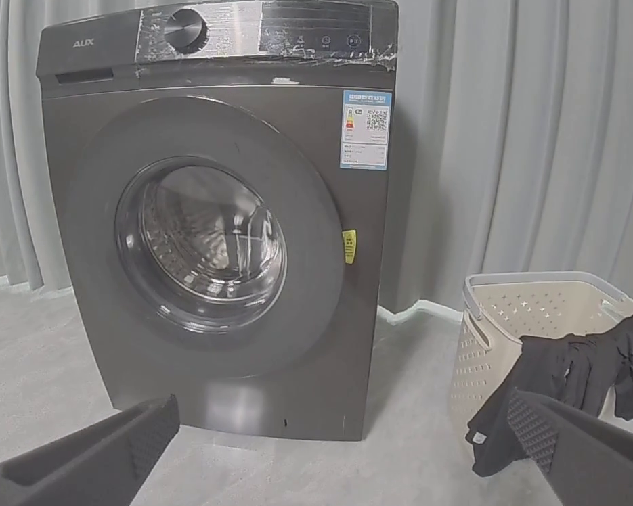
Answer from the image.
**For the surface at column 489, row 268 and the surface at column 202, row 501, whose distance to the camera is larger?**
The surface at column 489, row 268 is more distant.

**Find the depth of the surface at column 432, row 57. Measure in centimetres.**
The depth is 86.6 centimetres.

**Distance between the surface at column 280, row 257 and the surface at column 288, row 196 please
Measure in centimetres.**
I'd say 11.2 centimetres.

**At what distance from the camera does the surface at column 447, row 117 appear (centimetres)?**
I'd say 100.9 centimetres.

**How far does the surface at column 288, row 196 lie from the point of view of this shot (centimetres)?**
I'd estimate 48.2 centimetres.

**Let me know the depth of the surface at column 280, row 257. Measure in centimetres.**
It's 55.2 centimetres away.

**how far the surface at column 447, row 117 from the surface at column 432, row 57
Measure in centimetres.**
20.8 centimetres or so.

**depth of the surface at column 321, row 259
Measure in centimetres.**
The depth is 50.9 centimetres.

